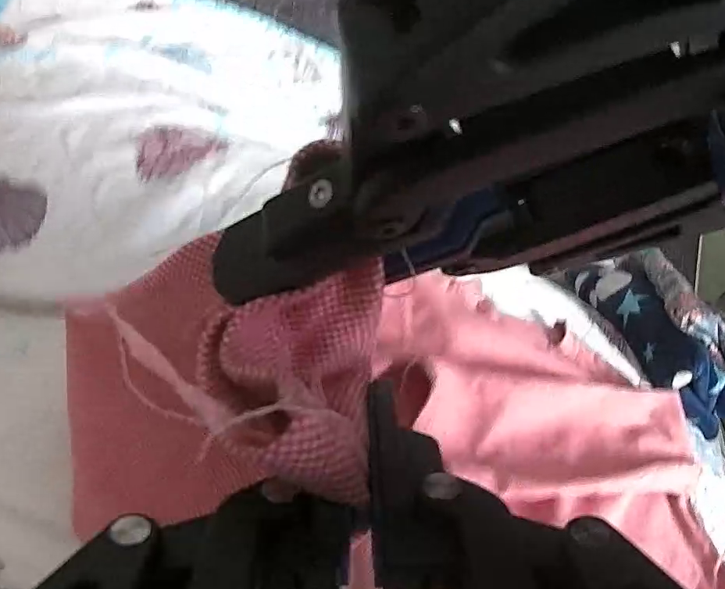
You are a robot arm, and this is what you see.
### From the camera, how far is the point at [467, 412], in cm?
Roughly 25 cm from the viewpoint.

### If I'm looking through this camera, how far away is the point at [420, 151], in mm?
Approximately 66 mm.

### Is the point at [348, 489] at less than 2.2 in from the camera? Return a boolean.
False

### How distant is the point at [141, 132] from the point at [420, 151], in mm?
~419 mm

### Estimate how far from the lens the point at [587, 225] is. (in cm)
It's 9 cm away.

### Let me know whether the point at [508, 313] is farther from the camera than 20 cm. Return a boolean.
True

